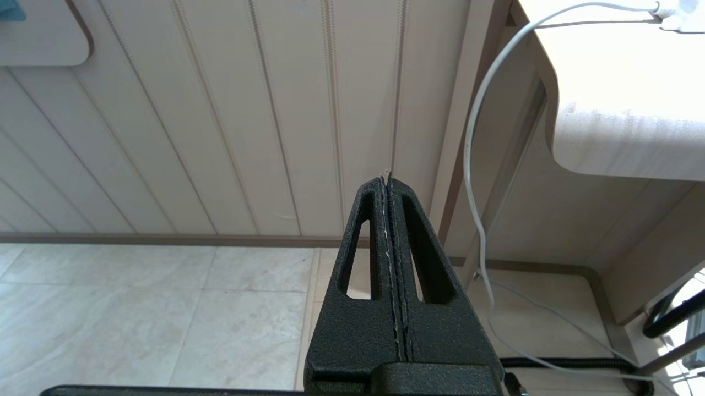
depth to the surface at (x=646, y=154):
0.254 metres
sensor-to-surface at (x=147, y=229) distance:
0.962 metres
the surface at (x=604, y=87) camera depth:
0.251 metres
